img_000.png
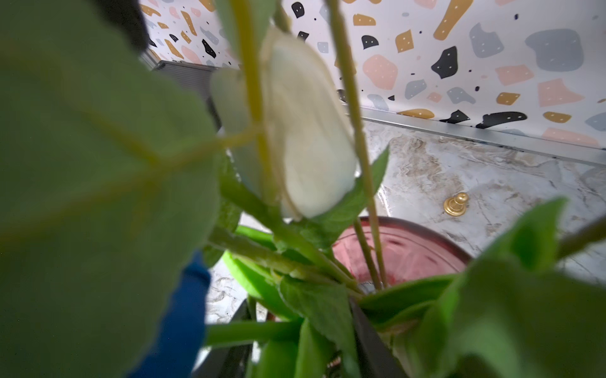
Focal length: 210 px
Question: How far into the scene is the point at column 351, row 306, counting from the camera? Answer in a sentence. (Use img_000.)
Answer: The point at column 351, row 306 sits about 8.5 centimeters away.

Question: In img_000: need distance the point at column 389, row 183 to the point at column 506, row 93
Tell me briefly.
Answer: 18.5 centimeters

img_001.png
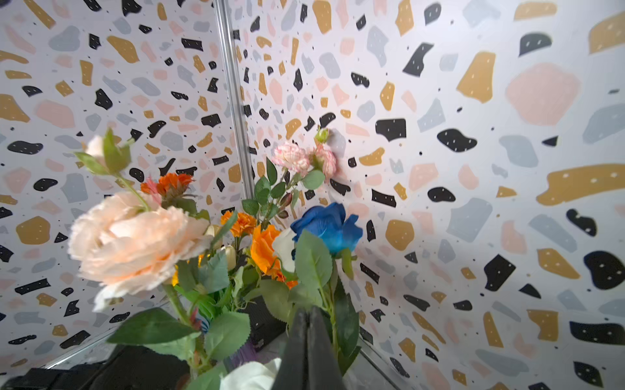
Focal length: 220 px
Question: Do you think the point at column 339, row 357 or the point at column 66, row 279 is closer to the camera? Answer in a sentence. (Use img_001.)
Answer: The point at column 339, row 357 is closest.

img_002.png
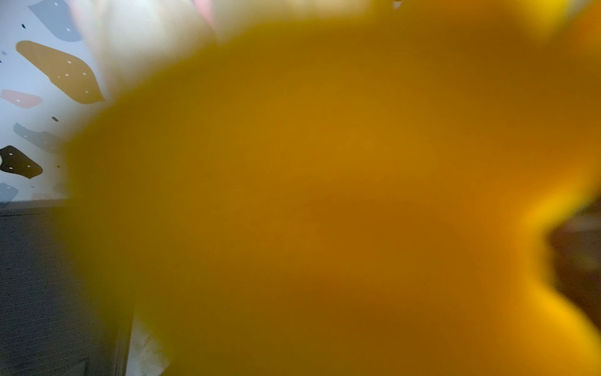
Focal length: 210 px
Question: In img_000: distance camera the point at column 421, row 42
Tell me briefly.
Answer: Roughly 28.8 centimeters.

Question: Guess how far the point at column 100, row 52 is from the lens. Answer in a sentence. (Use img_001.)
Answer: I'd say 51.2 centimeters.

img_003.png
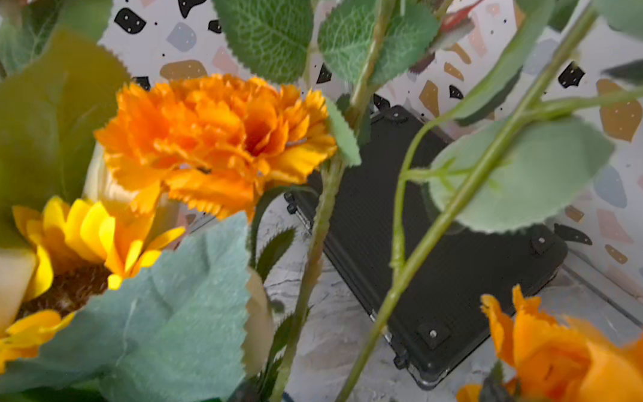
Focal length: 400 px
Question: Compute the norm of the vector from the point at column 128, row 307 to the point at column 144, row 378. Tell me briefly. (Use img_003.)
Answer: Around 3.7 centimeters.

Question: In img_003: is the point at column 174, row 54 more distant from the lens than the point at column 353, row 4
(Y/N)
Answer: Y

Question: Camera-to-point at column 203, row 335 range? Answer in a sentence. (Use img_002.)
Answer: Its depth is about 7.7 centimeters.

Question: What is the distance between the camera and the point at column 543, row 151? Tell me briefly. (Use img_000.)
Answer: Looks like 28.7 centimeters.

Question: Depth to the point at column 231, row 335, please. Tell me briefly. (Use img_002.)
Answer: Roughly 7.4 centimeters.

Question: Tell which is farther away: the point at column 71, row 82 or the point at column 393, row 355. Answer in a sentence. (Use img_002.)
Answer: The point at column 71, row 82 is farther.

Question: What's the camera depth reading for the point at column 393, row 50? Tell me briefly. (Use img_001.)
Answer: Roughly 34.0 centimeters from the viewpoint.

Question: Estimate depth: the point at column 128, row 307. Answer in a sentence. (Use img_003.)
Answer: It's roughly 12.2 centimeters from the lens.

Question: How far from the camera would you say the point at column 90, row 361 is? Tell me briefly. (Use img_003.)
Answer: About 13.7 centimeters.

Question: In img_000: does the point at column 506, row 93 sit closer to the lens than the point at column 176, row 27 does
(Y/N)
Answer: Y

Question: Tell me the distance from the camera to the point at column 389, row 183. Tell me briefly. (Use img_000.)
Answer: Somewhere near 32.8 centimeters.

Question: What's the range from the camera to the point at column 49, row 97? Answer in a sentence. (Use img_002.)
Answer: Its depth is about 20.7 centimeters.

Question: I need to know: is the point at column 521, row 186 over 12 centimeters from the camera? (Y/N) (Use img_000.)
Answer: Y

